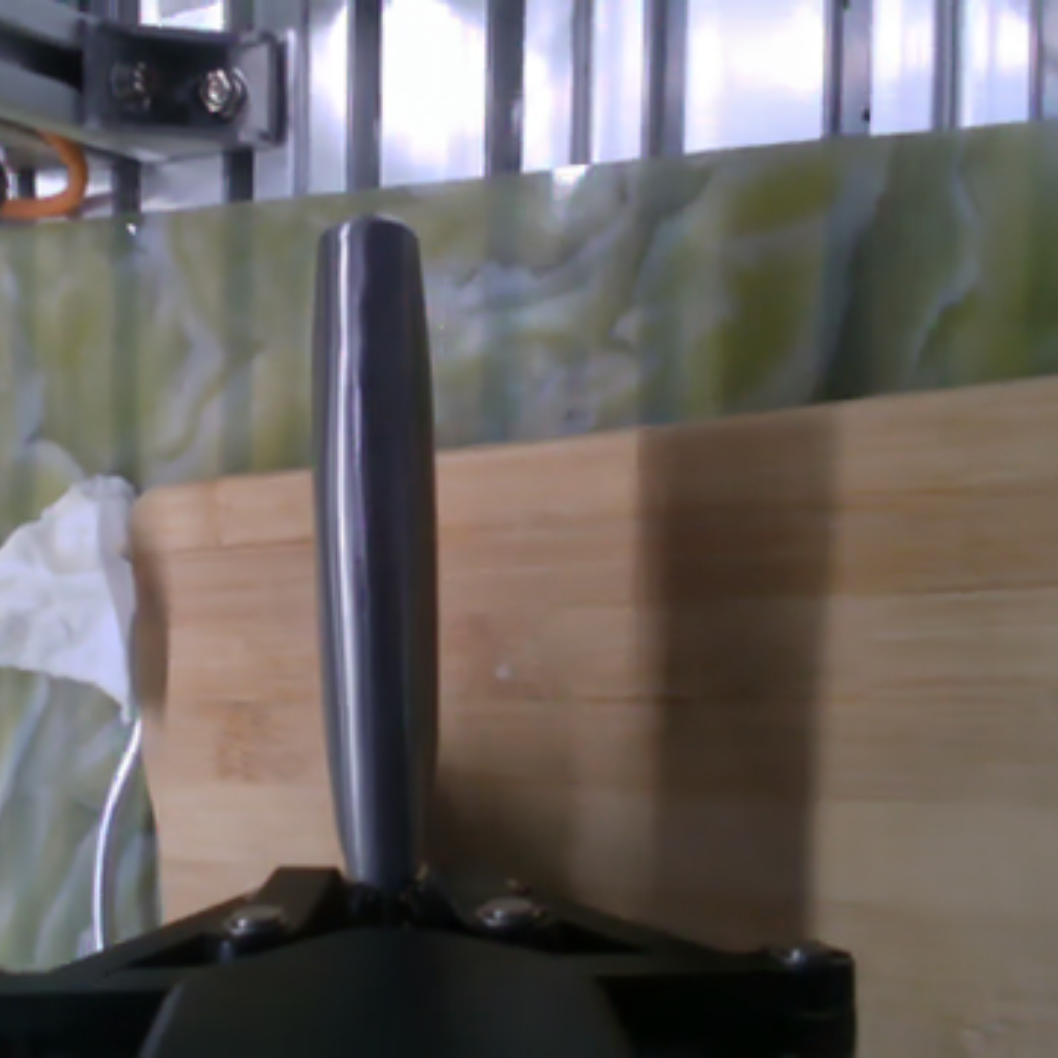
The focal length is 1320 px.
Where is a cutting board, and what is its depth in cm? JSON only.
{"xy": [889, 650], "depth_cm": 25.7}
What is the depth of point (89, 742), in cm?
38.7
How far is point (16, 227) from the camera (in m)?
0.397
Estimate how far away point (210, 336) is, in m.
0.361
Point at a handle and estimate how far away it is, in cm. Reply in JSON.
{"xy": [374, 421], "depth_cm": 15.2}
